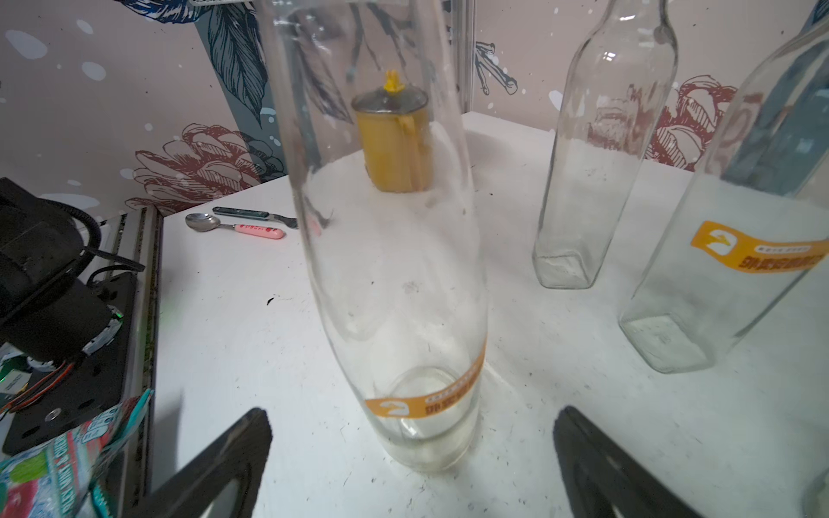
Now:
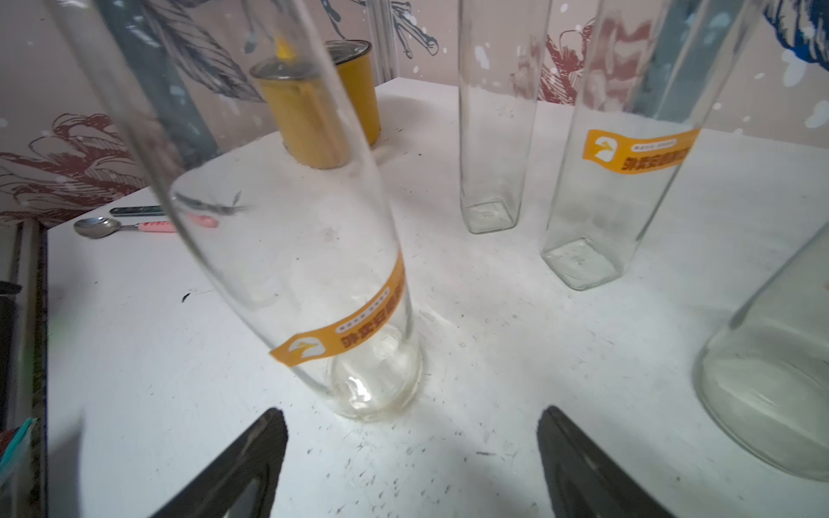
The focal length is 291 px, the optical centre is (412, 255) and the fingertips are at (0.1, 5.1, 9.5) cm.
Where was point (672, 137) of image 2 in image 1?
[805, 243]
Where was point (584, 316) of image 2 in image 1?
[667, 403]
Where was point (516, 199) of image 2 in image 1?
[596, 260]
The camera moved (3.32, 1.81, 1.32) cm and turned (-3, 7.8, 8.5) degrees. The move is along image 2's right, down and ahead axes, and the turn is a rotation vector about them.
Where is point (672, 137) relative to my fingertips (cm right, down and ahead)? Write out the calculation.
Match in image 1: (805, 243)
Lens distortion: small, but non-square pixels can throw off triangulation
Depth by eye ~ 15.8 cm
Right of the camera ~ 14.1 cm
Down from the camera ~ -6.0 cm
Offset = (right, down, depth) - fingertips = (14.1, -6.0, 15.8) - (0.1, 5.1, 9.5) = (14.0, -11.1, 6.3) cm
Would closing now pinch that exact spot? no
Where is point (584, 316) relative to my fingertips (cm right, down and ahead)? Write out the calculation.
Match in image 1: (667, 403)
Lens distortion: small
Corrected for the turn = (667, 403) rotated by (3, -7.8, -8.5) degrees = (615, 339)
Disparity in x = 615 - 584 = 31 px
Pixels from centre = 615 - 412 = 203 px
Depth = (focal length * move right - pixels from centre * move ahead) / disparity = (291 * 3.32 - 203 * 1.32) / 31 = (966.12 - 267.96) / 31 = 698.16 / 31 = 22.5 cm
Right of the camera ~ 13.3 cm
Down from the camera ~ 4.4 cm
Offset = (right, down, depth) - fingertips = (13.3, 4.4, 22.5) - (0.1, 5.1, 9.5) = (13.2, -0.7, 13.0) cm
Would closing now pinch that exact spot? no
